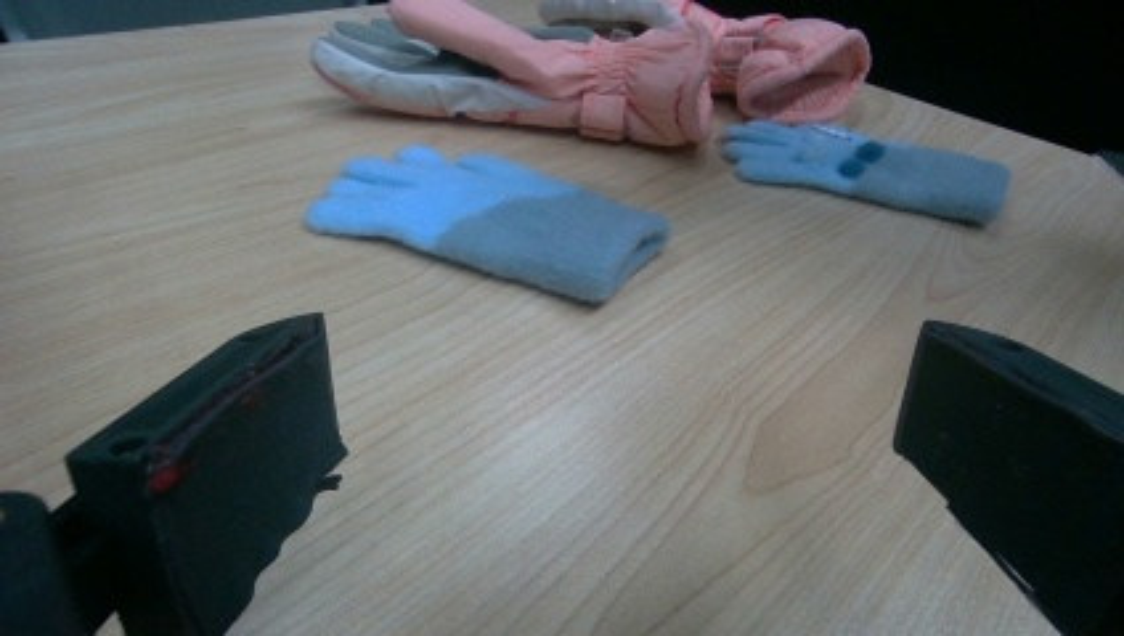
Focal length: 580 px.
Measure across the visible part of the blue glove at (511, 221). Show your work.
Physical size ~ 13.4 cm
Edge pixels: (344, 178), (651, 258)
Size in pixels = sqrt((651 - 344)**2 + (258 - 178)**2) = 317 px
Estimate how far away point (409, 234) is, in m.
0.21
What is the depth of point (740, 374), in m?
0.18
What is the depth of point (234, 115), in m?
0.29
